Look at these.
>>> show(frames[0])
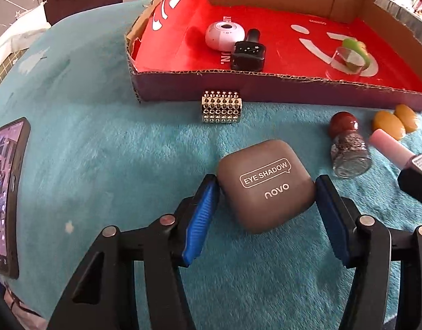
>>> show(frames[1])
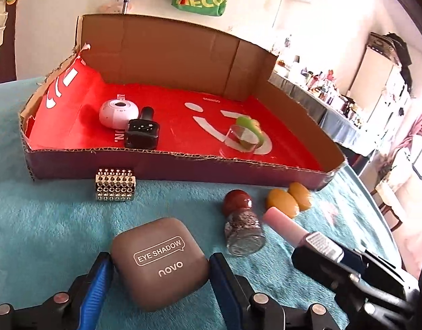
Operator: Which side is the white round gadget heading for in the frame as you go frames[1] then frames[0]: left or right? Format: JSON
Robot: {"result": "right"}
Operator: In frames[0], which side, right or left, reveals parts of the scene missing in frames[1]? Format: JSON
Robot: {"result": "left"}
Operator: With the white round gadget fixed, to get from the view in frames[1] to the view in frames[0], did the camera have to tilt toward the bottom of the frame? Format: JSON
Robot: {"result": "yes"}
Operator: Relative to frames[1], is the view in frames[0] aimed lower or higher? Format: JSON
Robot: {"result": "lower"}
